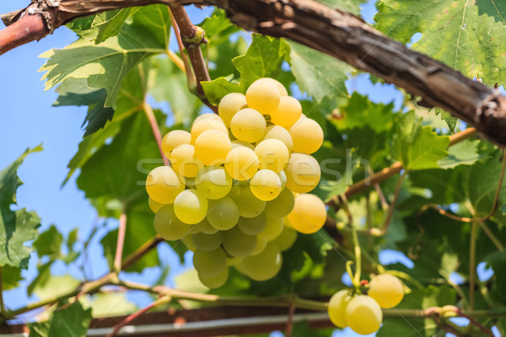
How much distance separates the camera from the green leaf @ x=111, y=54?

~42.3 centimetres

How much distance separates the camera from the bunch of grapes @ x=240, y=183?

~38.6 centimetres

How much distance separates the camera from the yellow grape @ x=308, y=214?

~41.1 centimetres

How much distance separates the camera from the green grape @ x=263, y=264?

~42.2 centimetres

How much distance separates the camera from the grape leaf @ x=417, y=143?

~45.6 centimetres

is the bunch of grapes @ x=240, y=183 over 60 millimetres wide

yes

